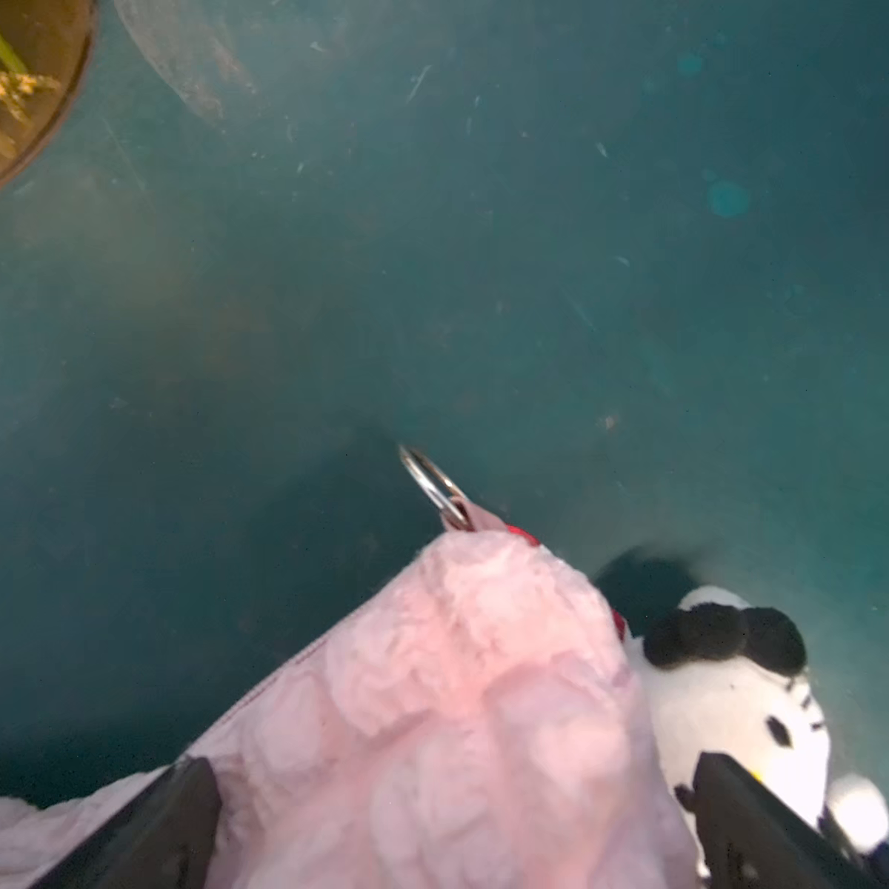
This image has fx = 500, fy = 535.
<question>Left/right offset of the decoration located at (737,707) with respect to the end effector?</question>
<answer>7 centimeters to the right.</answer>
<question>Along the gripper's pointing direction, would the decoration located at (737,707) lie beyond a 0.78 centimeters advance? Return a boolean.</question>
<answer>True</answer>
